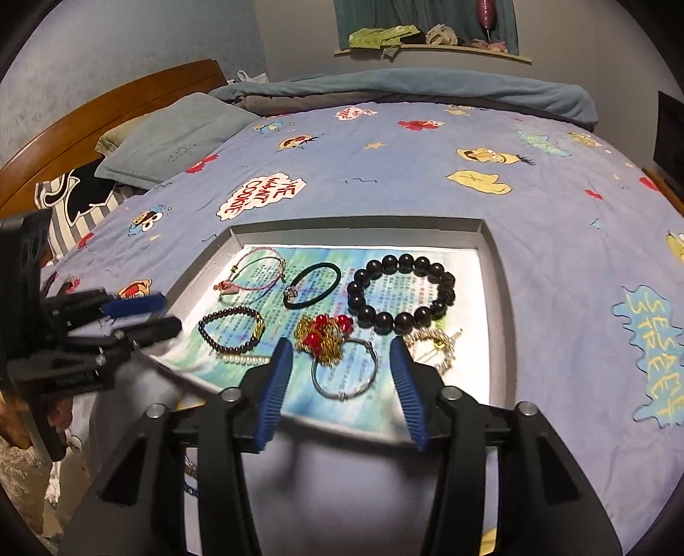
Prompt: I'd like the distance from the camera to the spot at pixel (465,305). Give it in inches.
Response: 7.4 inches

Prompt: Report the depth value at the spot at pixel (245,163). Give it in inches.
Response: 23.5 inches

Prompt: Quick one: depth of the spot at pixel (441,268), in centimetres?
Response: 20.8 centimetres

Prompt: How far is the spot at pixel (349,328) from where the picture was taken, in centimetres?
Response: 19.3 centimetres

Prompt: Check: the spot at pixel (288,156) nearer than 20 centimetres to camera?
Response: Nope

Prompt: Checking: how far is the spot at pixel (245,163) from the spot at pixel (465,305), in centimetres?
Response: 61.8 centimetres

